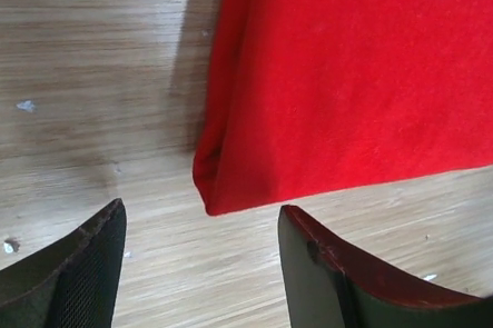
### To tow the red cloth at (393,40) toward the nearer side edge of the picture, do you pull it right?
yes

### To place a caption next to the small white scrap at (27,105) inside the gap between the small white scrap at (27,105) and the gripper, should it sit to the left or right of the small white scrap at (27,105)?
right

